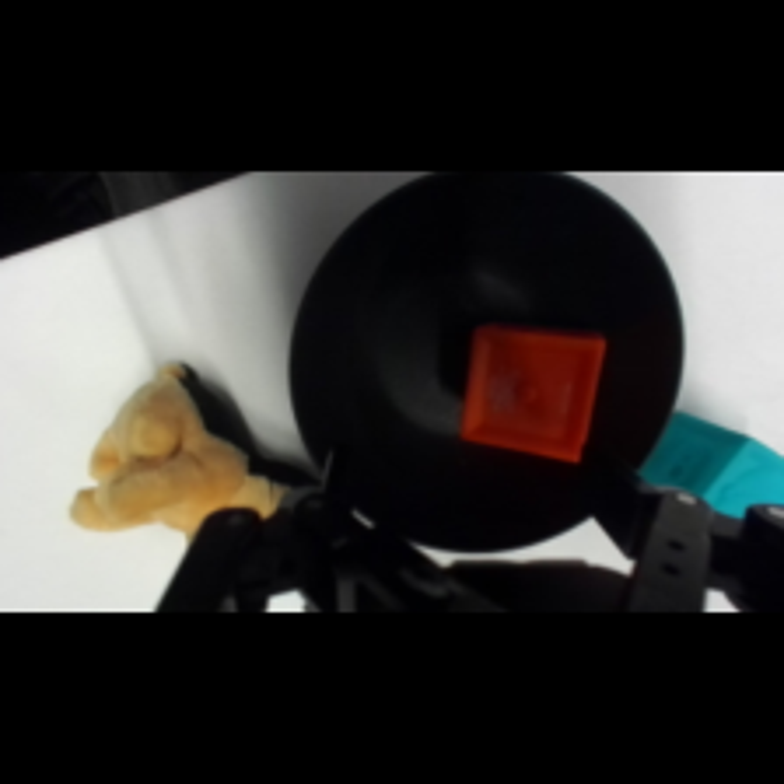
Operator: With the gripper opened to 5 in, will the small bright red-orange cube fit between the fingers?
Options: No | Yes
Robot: Yes
